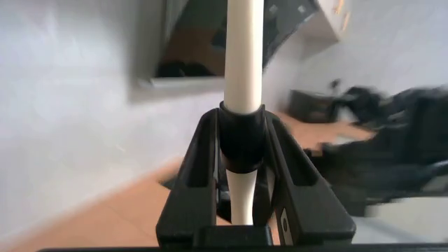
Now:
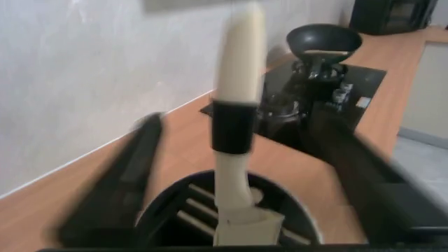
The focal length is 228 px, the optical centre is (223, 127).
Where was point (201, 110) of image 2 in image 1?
[158, 181]
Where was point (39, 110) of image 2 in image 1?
[21, 181]
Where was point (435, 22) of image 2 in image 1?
[341, 119]
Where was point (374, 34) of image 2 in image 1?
[304, 121]
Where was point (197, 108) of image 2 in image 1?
[157, 177]
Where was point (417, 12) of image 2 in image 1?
[331, 111]
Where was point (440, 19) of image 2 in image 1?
[344, 117]
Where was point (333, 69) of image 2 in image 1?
hidden
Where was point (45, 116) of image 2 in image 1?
[24, 186]
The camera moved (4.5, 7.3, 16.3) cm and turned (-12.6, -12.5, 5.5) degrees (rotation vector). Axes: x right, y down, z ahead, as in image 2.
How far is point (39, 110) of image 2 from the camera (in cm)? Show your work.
In image 1: (21, 181)
Lens distortion: too large to triangulate
Depth by eye ≈ 46.5 cm
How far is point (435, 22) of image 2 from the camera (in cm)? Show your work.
In image 1: (341, 119)
Lens distortion: small
Without the rotation = (341, 119) rotated by (12.6, 12.5, -5.5) degrees = (416, 45)
Shift in y = 45 - 22 = 23 px
Pixels from centre = 45 - 127 = -82 px
Depth = (focal length × move down - pixels from centre × move ahead) / shift = (228 × 7.3 - (-82) × 16.3) / 23 = (1664.4 - (-1336.6)) / 23 = 3001 / 23 = 130.5 cm
